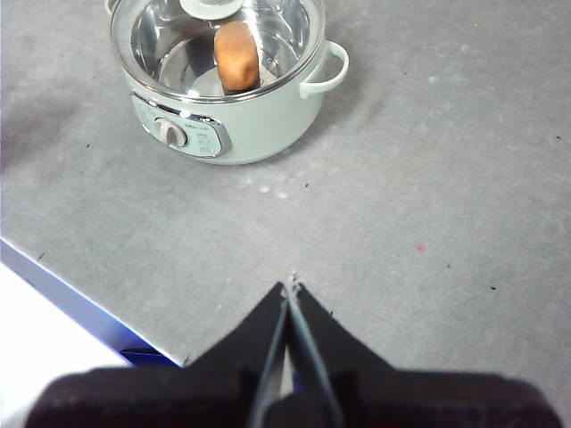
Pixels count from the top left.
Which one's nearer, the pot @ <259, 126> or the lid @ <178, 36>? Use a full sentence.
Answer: Of the pot @ <259, 126> and the lid @ <178, 36>, the camera is closer to the pot.
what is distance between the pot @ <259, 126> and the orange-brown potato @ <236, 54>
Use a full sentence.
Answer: In the real scene, the pot @ <259, 126> and the orange-brown potato @ <236, 54> are separated by 97 mm, point to point.
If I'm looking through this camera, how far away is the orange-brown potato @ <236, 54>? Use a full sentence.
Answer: The orange-brown potato @ <236, 54> sits 472 mm from the camera.
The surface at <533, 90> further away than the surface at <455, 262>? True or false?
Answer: True.
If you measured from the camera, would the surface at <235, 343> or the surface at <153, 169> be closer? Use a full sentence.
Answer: Of the surface at <153, 169> and the surface at <235, 343>, the one nearer the lens is the surface at <235, 343>.
